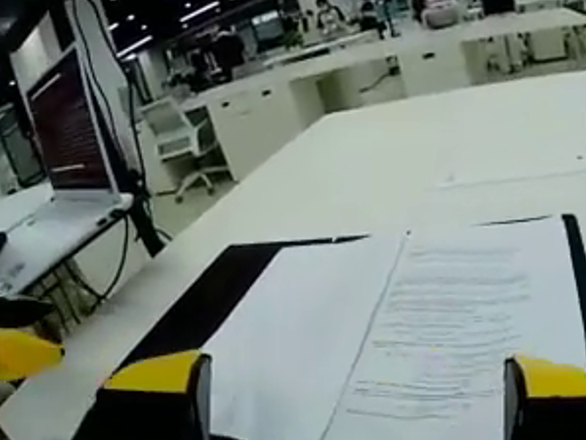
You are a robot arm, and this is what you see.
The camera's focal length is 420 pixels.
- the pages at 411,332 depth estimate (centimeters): 33
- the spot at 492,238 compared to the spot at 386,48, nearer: spot at 492,238
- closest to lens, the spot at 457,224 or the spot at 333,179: spot at 457,224
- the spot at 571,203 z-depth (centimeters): 41
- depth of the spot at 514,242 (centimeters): 38
